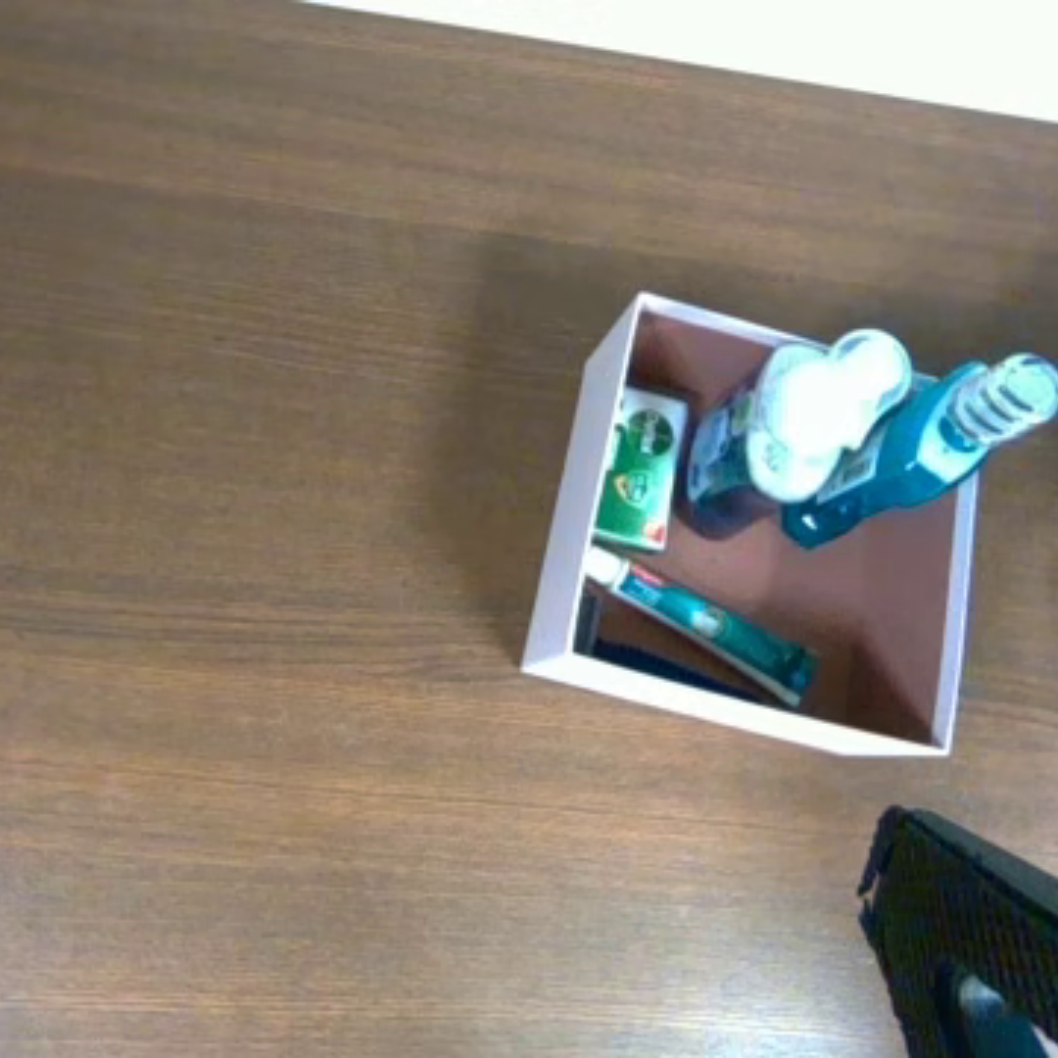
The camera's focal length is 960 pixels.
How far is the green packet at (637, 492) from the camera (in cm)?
56.0
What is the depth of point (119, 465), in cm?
52.4
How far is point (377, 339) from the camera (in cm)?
56.0
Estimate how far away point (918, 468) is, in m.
0.439
